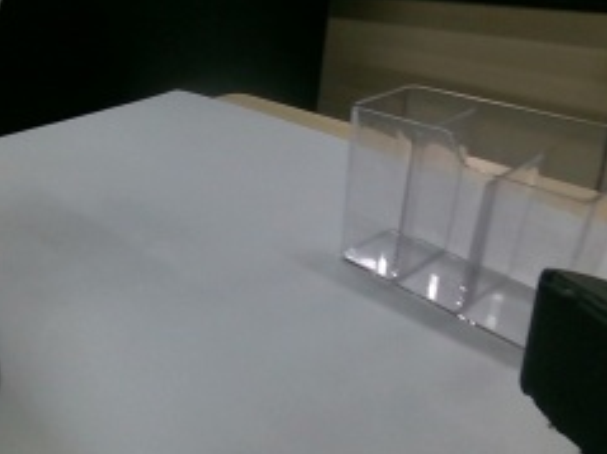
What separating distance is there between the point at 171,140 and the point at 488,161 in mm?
320

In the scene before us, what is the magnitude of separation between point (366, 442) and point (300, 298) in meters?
0.106

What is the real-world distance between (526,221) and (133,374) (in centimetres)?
19.9

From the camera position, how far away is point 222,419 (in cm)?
24.1

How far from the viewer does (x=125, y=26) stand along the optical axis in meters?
0.963

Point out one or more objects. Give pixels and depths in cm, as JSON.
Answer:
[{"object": "holder", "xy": [491, 206], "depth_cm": 27.9}]

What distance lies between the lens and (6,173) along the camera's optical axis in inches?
18.21

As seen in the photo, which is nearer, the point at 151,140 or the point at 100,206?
the point at 100,206

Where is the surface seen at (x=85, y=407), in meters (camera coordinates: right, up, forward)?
(-0.101, -0.084, 0.241)

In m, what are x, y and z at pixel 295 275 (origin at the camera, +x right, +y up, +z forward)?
(-0.006, -0.030, 0.346)

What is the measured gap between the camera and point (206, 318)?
304 millimetres

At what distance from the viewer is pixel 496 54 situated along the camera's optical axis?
4.955ft

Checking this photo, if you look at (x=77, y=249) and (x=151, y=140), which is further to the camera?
(x=151, y=140)

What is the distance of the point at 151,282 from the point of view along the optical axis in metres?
0.330

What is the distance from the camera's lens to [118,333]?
28.7cm

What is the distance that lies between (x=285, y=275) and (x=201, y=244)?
2.63 inches

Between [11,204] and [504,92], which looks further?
[504,92]

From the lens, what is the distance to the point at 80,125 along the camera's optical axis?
58.0 centimetres
